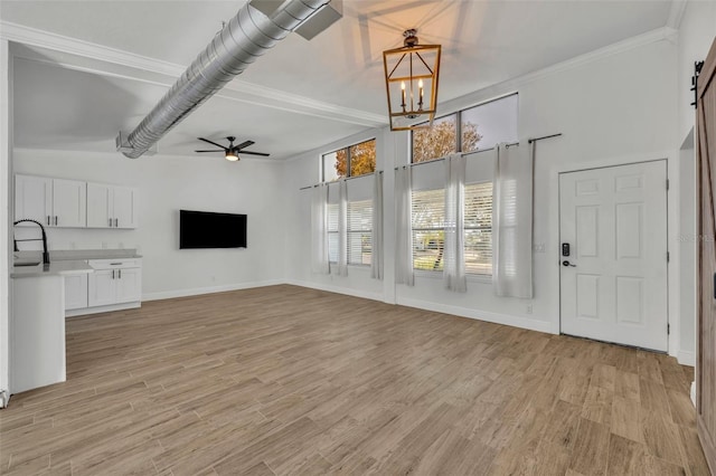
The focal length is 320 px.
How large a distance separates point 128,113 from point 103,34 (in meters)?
1.90

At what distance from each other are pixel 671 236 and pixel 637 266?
1.40 ft

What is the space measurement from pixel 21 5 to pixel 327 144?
5.18 m

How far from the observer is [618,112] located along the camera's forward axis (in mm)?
3613

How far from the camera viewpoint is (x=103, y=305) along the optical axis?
552 centimetres

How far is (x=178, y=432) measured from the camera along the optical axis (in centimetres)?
208

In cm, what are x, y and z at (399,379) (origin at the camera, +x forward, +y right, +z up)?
(285, 37, -126)

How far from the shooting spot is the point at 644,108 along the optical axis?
3449mm

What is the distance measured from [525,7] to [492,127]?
6.59 ft

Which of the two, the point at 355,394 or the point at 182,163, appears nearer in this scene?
the point at 355,394

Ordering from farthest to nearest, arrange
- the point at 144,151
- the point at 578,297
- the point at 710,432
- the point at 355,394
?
the point at 144,151 → the point at 578,297 → the point at 355,394 → the point at 710,432

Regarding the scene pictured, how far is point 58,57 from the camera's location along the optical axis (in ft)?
10.4

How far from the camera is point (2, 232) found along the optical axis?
253 cm

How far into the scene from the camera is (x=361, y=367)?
312 cm

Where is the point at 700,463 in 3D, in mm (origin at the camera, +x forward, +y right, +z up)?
(1770, 1896, -1246)

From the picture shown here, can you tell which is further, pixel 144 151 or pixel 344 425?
pixel 144 151

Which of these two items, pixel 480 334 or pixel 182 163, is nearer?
pixel 480 334

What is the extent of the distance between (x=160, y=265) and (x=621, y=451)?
757 cm

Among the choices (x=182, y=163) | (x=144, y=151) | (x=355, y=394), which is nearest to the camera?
(x=355, y=394)

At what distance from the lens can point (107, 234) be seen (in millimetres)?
6133

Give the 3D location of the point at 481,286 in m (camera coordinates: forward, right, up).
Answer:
(4.75, 1.84, -0.72)

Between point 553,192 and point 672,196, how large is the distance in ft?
3.57

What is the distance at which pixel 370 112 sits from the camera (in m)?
5.39
